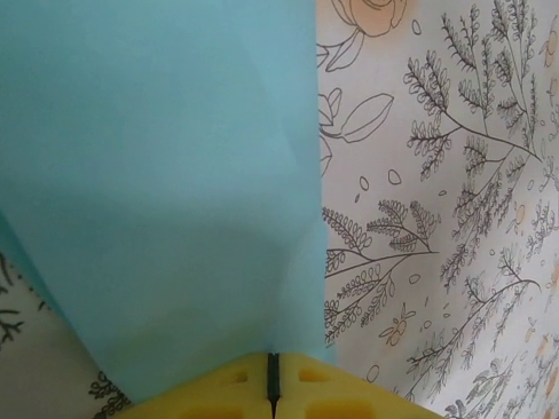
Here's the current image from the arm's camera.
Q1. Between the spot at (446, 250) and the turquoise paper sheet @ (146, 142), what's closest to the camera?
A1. turquoise paper sheet @ (146, 142)

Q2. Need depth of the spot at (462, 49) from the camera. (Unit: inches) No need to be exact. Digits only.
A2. 5

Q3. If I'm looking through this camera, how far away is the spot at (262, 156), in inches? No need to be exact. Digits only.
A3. 3

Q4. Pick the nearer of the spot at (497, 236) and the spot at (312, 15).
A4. spot at (312, 15)

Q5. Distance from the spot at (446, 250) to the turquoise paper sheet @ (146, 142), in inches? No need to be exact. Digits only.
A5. 5

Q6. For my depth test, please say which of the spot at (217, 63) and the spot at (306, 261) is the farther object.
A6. spot at (306, 261)

